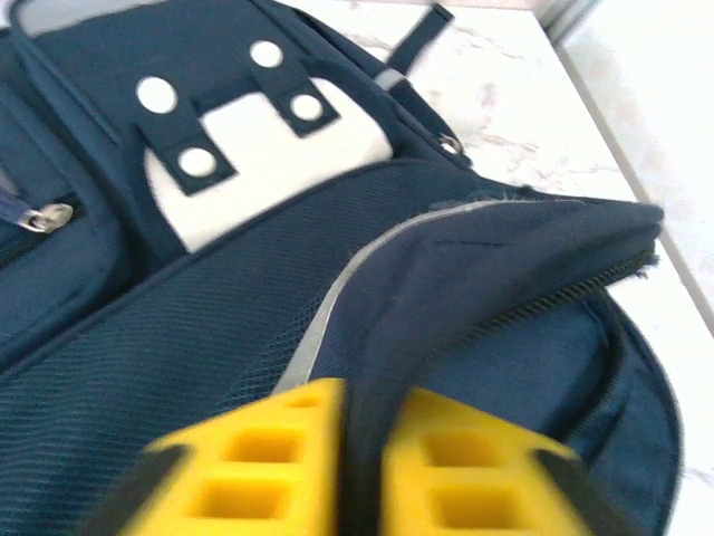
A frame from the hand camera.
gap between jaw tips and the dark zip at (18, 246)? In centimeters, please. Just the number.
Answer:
14.9
